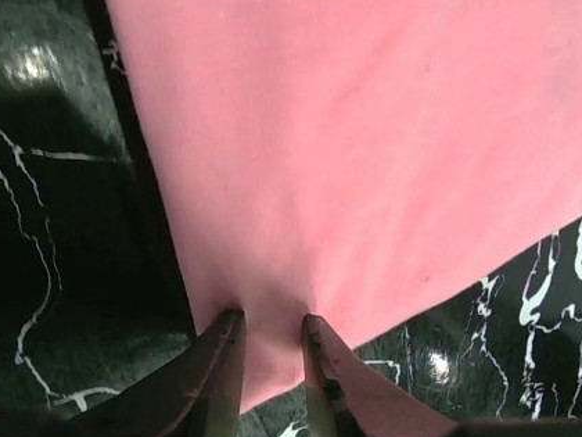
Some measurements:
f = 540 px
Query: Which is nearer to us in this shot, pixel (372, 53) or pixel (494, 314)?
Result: Going with pixel (372, 53).
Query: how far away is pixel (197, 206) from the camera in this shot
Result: I'd estimate 13.0 cm.
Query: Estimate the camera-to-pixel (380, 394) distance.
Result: Depth: 8.9 cm.
